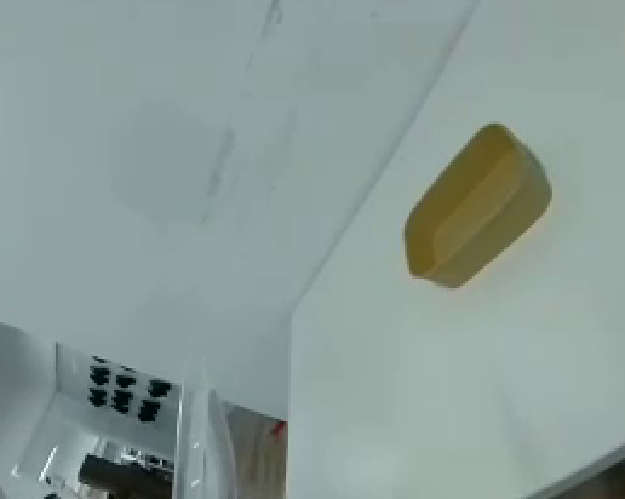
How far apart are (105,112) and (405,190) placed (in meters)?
0.537

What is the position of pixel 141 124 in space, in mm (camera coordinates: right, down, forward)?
(-294, -246, 644)

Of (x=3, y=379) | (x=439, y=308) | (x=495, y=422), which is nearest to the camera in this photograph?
(x=495, y=422)

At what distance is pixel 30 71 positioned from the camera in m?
0.553

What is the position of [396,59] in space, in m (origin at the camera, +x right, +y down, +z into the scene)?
(0.147, -0.312, 0.636)

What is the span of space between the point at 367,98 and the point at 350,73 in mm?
49

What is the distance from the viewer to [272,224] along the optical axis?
776 mm

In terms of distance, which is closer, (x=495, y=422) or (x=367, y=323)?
(x=495, y=422)

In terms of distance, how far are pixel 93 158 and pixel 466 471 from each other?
2.528 ft

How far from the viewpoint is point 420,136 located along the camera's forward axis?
2.159 feet

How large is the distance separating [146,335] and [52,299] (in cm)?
28.5

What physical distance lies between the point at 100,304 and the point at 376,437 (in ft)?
2.486

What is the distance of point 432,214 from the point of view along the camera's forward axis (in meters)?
0.498

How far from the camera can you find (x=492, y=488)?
26.1 cm

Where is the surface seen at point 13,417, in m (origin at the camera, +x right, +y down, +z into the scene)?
(-3.276, 1.735, 2.840)

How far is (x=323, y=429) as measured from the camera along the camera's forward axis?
54.4cm

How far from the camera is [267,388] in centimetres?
104.9

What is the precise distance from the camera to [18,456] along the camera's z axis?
270.7 cm

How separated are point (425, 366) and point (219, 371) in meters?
0.736

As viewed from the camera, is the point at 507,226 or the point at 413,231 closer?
the point at 507,226

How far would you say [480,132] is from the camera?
0.441 m

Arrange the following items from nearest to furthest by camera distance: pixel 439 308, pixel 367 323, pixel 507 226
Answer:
pixel 507 226 → pixel 439 308 → pixel 367 323

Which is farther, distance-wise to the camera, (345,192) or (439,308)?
(345,192)
